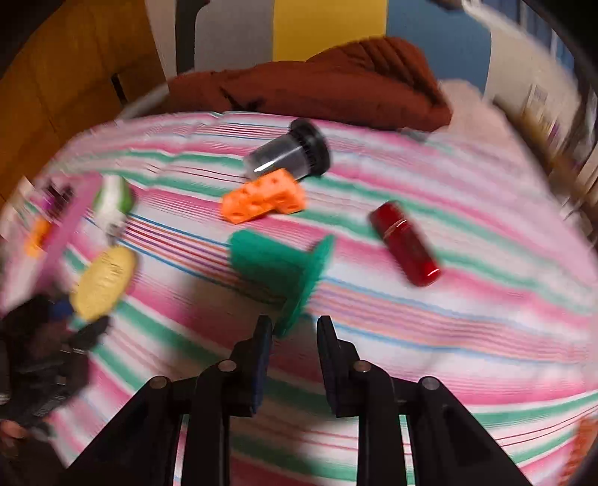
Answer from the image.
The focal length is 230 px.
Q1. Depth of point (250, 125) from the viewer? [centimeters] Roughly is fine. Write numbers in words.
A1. twenty-six centimetres

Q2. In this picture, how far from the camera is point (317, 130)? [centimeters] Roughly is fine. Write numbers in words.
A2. sixteen centimetres

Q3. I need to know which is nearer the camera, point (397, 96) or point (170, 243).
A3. point (170, 243)

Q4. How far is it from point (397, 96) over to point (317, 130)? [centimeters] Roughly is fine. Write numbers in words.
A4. fourteen centimetres

